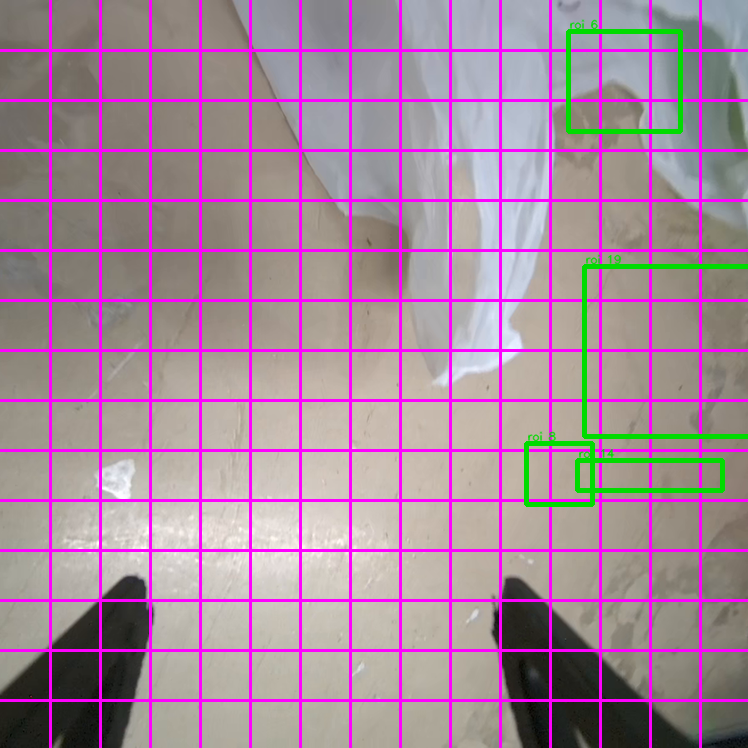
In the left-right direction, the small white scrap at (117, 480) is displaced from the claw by 9.4 cm to the left.
